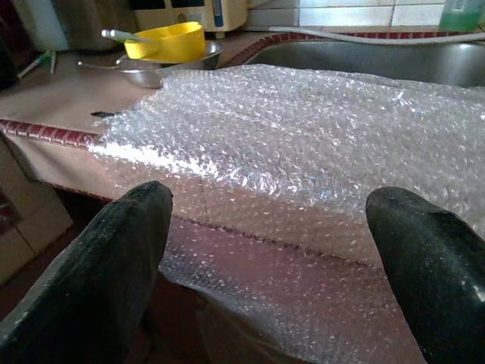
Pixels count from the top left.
Estimate the camera's range to the small steel bowl at <152, 72>. A rough figure will do.
=> 38 cm
Estimate the camera's range to the point at <108, 109>. A rough figure will do.
=> 36 cm
Estimate the camera's range to the point at <282, 113>. A rough figure will do.
=> 26 cm
Estimate the camera's range to the point at <349, 236>. A rough figure will do.
=> 20 cm
Estimate the camera's range to the point at <272, 152>. A rough figure will do.
=> 22 cm
Estimate the camera's range to the point at <414, 139>. A rough figure will do.
=> 21 cm
Let me know the depth of the point at <279, 256>. A rough figure will do.
=> 27 cm
